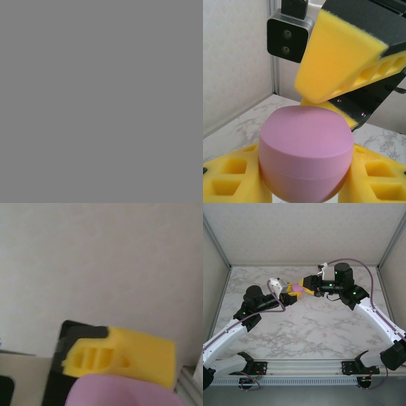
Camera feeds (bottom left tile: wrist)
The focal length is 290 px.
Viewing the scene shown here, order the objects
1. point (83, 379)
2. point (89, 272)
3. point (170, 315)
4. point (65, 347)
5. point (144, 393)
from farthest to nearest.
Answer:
point (170, 315) → point (89, 272) → point (65, 347) → point (83, 379) → point (144, 393)

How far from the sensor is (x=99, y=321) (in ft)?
2.312

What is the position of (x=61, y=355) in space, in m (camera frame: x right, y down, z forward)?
(-0.021, 0.028, 0.163)

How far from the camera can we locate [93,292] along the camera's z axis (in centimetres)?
68.3

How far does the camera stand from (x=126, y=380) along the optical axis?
0.101 metres

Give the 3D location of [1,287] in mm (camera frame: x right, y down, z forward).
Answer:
(-208, -35, 648)

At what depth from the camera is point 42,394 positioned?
0.183 metres

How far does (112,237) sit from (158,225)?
11.3 centimetres

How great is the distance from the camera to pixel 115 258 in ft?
2.199

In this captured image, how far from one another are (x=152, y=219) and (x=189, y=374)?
409 mm

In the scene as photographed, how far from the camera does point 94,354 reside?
5.53 inches

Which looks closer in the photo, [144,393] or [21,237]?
[144,393]

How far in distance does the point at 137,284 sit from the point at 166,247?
11.3 centimetres

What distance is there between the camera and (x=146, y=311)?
71.8cm

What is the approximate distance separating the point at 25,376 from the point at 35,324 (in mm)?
511

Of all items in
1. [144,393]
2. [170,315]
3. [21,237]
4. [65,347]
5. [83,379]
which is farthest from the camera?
[170,315]

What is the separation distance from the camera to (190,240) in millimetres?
687

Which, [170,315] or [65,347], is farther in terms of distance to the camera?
[170,315]

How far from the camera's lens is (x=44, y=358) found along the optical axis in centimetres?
19.0

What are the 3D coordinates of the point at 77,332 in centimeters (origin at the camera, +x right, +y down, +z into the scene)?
(-1.2, 1.5, 15.5)

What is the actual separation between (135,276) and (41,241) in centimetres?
22.1

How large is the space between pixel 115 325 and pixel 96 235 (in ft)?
0.716

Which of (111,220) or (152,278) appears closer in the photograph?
(111,220)
